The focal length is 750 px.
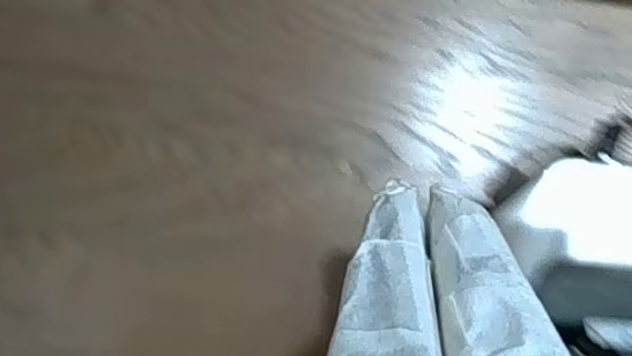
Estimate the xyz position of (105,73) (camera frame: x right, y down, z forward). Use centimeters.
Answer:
(-24.6, -12.0, 90.5)

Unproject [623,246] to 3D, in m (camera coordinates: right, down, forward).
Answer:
(0.280, 0.063, 0.666)

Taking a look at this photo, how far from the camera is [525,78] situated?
0.923 m

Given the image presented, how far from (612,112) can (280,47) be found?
41.7 cm

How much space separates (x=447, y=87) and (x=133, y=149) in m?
0.383

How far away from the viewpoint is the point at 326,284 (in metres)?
0.889

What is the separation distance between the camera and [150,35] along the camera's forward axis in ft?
2.986

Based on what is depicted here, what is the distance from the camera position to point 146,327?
88.4 cm

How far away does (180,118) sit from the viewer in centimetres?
90.4

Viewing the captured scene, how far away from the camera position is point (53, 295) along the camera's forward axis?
881 mm

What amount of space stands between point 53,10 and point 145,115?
158 millimetres

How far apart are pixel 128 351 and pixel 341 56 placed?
0.434 m

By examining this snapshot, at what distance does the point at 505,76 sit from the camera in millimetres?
922

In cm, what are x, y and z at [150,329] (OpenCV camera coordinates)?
(-19.6, 18.1, 88.4)

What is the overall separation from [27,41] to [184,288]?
339 millimetres

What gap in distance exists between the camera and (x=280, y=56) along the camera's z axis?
35.99 inches

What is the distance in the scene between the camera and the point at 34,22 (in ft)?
2.970

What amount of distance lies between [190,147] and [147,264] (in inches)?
5.78
